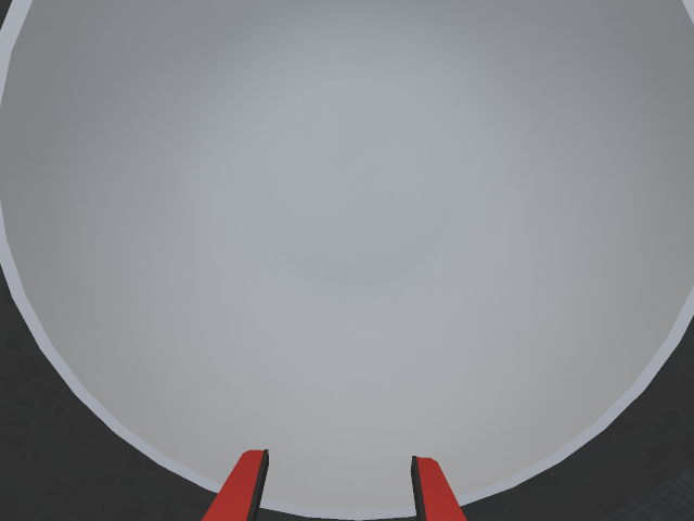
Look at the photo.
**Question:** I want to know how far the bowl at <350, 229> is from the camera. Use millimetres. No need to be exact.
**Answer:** 149 mm.

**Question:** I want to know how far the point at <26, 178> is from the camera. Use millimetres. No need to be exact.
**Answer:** 108 mm.

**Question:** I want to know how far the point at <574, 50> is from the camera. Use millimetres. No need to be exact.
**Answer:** 114 mm.

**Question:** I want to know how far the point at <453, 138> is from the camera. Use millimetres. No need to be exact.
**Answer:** 140 mm.

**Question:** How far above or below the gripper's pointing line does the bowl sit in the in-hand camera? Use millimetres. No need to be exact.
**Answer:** 35 mm up.

